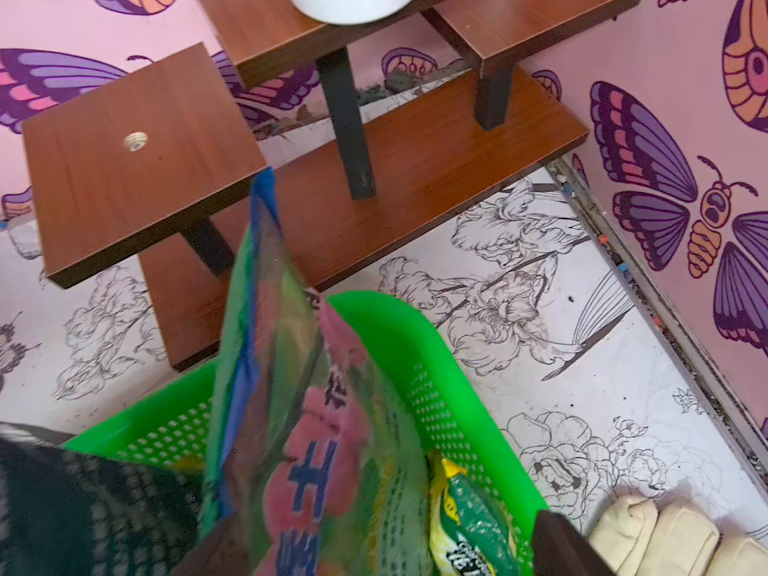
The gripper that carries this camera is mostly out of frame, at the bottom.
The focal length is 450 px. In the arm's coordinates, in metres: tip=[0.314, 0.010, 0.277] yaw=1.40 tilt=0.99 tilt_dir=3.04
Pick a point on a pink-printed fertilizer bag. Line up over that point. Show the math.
Pink-printed fertilizer bag: at (317, 481)
Spot straight below the gripper: (425, 554)
Offset right in the picture ≈ -0.037 m
Offset up in the picture ≈ 0.021 m
Picture right, in the arm's axes = (cos(yaw), sin(yaw)) = (cos(1.40), sin(1.40)) = (0.170, 0.985)
Picture up, in the arm's axes = (-sin(yaw), cos(yaw)) = (-0.985, 0.170)
Move = offset right × picture right + offset up × picture up = -0.037 × (0.170, 0.985) + 0.021 × (-0.985, 0.170) = (-0.027, -0.033) m
New position = tip + move = (0.314, 0.010) + (-0.027, -0.033) = (0.287, -0.023) m
Length of the move = √((-0.027)² + (-0.033)²) = 0.043 m
Lined up already (within 0.02 m)? 0.043 ≥ 0.02, so no
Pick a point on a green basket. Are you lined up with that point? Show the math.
Green basket: at (386, 312)
Spot straight below the gripper: (425, 554)
Offset right in the picture ≈ -0.024 m
Offset up in the picture ≈ 0.139 m
Picture right, in the arm's axes = (cos(yaw), sin(yaw)) = (cos(1.40), sin(1.40)) = (0.170, 0.985)
Picture up, in the arm's axes = (-sin(yaw), cos(yaw)) = (-0.985, 0.170)
Move = offset right × picture right + offset up × picture up = -0.024 × (0.170, 0.985) + 0.139 × (-0.985, 0.170) = (-0.141, 0.000) m
New position = tip + move = (0.314, 0.010) + (-0.141, 0.000) = (0.173, 0.010) m
Length of the move = √((-0.141)² + 0.000²) = 0.141 m
Lined up (within 0.02 m)? 0.141 ≥ 0.02, so no
